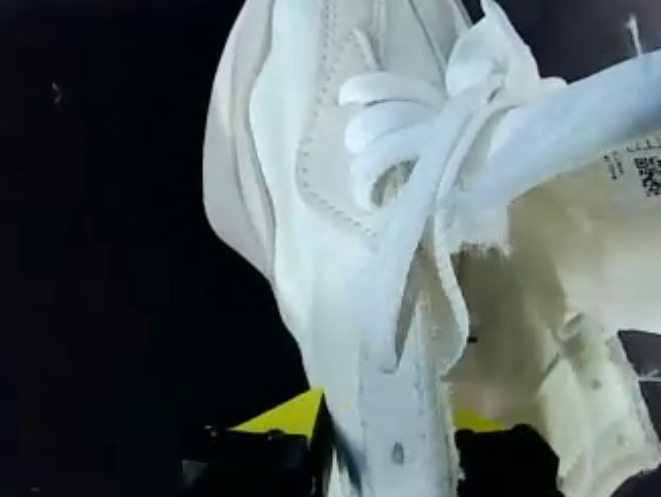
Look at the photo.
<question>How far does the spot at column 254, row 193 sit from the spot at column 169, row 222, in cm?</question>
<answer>4.6 centimetres</answer>
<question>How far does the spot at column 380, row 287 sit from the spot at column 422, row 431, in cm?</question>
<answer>3.0 centimetres</answer>
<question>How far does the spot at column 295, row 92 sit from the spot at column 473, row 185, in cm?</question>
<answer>5.4 centimetres</answer>
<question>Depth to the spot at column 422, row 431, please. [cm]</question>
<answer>7.7 centimetres</answer>
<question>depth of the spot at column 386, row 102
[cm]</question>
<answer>9.9 centimetres</answer>
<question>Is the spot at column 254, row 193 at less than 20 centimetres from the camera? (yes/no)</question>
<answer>yes</answer>
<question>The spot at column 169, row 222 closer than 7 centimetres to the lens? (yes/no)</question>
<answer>no</answer>
